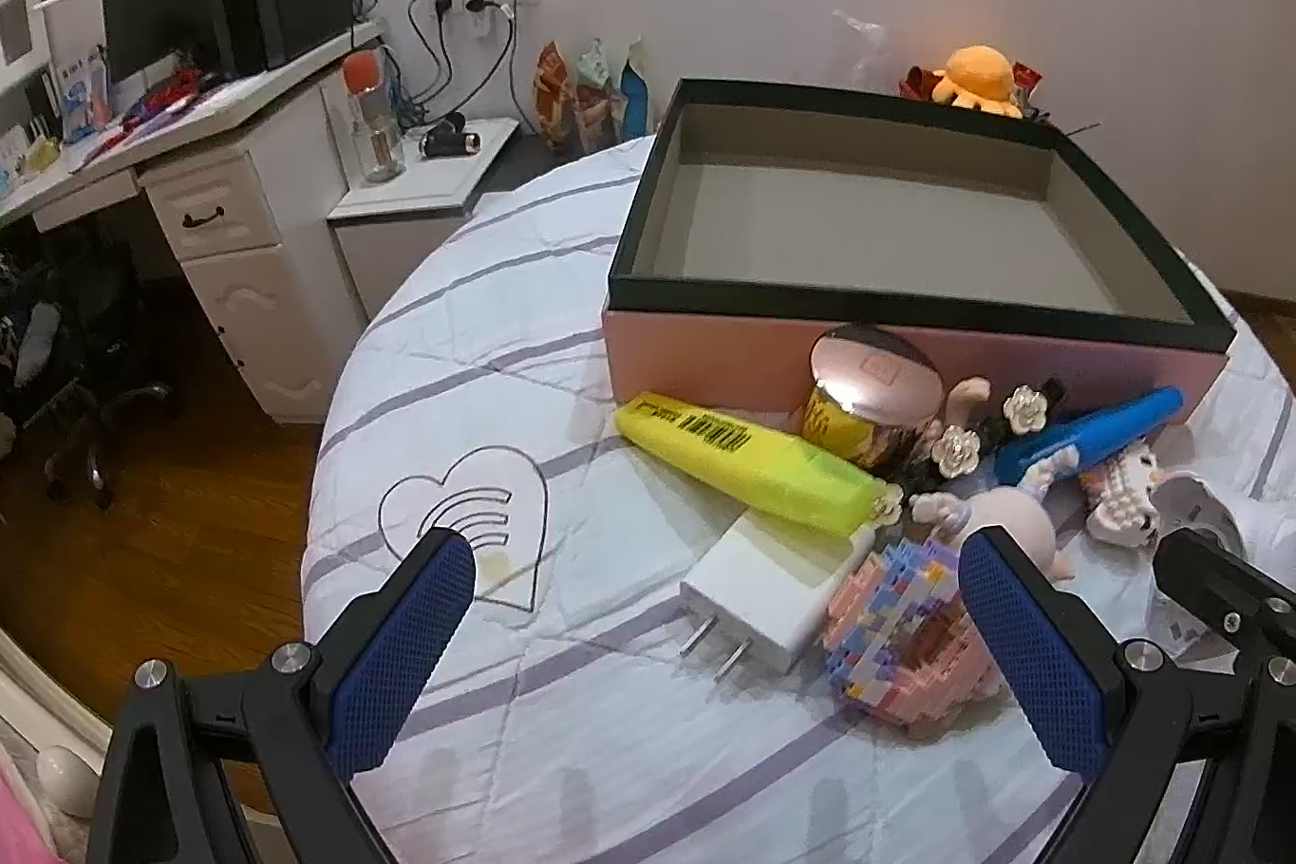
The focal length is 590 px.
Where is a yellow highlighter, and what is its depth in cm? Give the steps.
Location: (748, 461)
Edge pixels: (738, 501), (769, 428)
Size in the image = √((769 − 738)² + (501 − 428)²) = 79 px
True size ≈ 2.5 cm
Depth = focal length × true size ÷ size in the image = 590 × 2.5 ÷ 79 = 18.7 cm
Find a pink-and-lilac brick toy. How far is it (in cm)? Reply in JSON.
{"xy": [902, 631], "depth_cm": 13.8}
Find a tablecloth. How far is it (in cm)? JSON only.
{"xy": [629, 762], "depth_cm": 13.4}
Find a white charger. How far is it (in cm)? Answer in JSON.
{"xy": [774, 597], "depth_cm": 15.6}
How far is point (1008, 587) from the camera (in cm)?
8.6
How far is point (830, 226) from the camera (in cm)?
33.0
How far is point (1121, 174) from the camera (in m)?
1.25
